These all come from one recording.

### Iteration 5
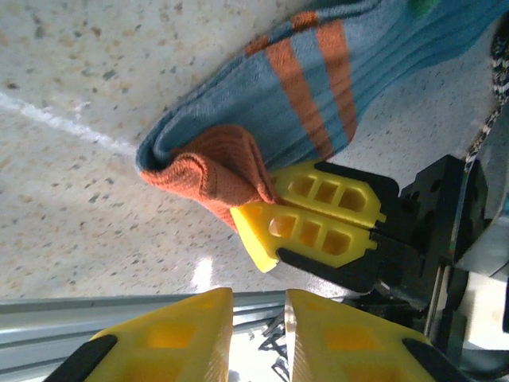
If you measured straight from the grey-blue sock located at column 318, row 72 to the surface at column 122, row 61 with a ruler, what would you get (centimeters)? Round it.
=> 8cm.
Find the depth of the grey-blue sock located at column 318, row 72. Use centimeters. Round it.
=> 13cm.
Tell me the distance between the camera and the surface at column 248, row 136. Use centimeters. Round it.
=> 12cm.

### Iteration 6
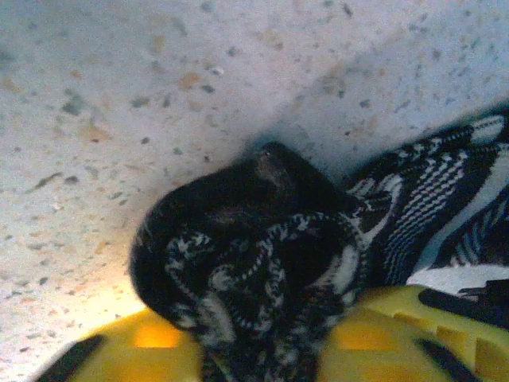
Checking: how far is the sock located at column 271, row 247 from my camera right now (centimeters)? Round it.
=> 6cm.
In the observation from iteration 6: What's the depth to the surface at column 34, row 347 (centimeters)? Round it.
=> 9cm.
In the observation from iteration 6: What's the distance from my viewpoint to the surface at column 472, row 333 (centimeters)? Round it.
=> 9cm.
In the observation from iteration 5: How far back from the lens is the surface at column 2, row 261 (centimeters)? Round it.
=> 12cm.
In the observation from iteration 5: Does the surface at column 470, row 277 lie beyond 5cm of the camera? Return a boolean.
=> True
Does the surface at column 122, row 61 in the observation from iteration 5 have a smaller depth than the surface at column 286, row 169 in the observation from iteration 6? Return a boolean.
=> False
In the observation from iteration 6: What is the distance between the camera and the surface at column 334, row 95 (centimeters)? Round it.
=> 7cm.
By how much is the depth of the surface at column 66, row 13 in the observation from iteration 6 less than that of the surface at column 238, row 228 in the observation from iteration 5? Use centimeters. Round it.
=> 11cm.
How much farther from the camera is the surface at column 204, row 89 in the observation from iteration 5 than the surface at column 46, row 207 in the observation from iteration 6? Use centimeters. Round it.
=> 5cm.
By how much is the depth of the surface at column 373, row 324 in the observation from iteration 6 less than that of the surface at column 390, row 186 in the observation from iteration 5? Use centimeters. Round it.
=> 7cm.
